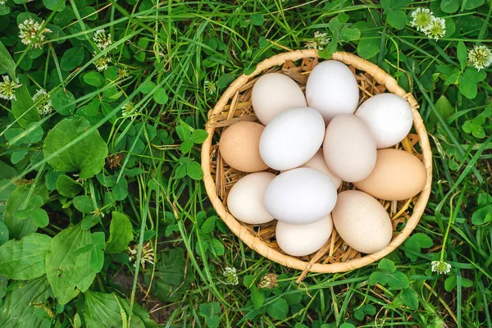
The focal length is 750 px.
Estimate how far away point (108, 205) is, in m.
0.642
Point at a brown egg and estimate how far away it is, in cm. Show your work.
Position in the image: (394, 175)
Endpoints: (355, 186), (425, 168)
Apparent span = √((425 - 355)² + (186 - 168)²) = 72 px
True span ≈ 6.0 cm
Distance = focal length · true span / apparent span = 750 · 6.0 / 72 = 62.5 cm
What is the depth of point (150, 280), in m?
0.692
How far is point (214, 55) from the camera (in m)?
0.673
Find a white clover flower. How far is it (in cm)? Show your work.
Position in the image: (32, 33)
Endpoints: (19, 25), (43, 38)
Apparent span = √((43 - 19)² + (38 - 25)²) = 27 px
True span ≈ 2.3 cm
Distance = focal length · true span / apparent span = 750 · 2.3 / 27 = 63.9 cm
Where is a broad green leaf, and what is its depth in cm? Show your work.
Position in the image: (70, 263)
Endpoints: (66, 303), (74, 226)
Apparent span = √((74 - 66)² + (303 - 226)²) = 77 px
True span ≈ 6.5 cm
Distance = focal length · true span / apparent span = 750 · 6.5 / 77 = 63.3 cm
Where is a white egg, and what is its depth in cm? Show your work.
Position in the image: (300, 196)
Endpoints: (263, 201), (335, 192)
Apparent span = √((335 - 263)² + (201 - 192)²) = 73 px
True span ≈ 5.8 cm
Distance = focal length · true span / apparent span = 750 · 5.8 / 73 = 59.6 cm
